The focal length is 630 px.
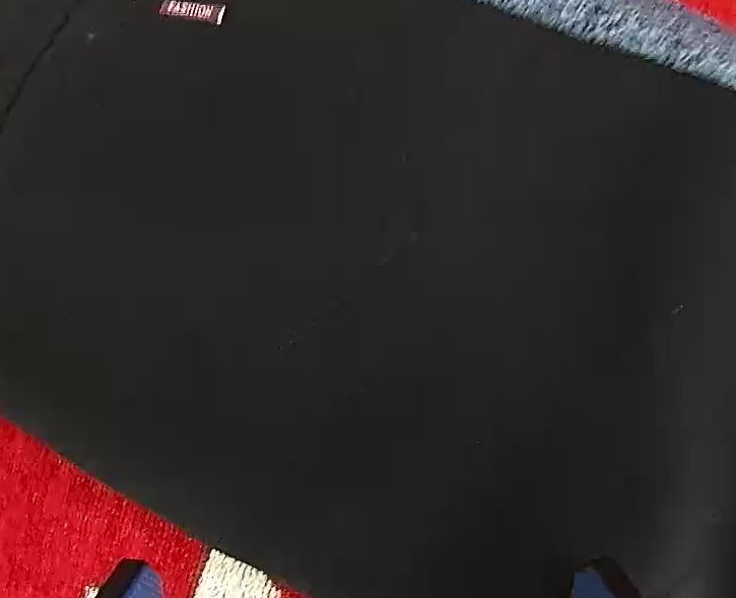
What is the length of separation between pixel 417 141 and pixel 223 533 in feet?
0.365

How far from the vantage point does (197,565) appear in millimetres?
161

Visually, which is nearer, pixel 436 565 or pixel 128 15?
pixel 436 565

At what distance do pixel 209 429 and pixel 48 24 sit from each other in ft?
0.549

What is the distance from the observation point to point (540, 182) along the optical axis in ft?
0.503

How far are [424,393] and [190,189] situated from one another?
85 millimetres

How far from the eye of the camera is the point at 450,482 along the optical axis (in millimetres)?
136

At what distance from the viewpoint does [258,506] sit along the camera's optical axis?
0.144 m

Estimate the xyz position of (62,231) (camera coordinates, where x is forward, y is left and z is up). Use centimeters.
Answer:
(17.1, 9.0, 2.3)

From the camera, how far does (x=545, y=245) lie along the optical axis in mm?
149

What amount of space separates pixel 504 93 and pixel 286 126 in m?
0.058

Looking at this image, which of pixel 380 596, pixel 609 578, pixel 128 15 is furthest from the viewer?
pixel 128 15

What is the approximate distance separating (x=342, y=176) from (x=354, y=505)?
0.082m

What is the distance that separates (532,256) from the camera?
14.9cm

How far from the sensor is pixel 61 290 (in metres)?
0.165

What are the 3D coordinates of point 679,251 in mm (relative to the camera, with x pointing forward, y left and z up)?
(140, -75, 14)

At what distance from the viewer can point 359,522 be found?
138 millimetres

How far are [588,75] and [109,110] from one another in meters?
0.140

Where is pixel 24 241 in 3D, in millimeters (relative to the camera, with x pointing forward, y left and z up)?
(172, 104, 21)

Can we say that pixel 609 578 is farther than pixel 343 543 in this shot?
No

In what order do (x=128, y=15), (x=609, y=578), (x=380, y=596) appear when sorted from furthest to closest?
(x=128, y=15) > (x=380, y=596) > (x=609, y=578)

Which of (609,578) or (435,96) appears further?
(435,96)

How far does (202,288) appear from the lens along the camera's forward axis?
160 millimetres
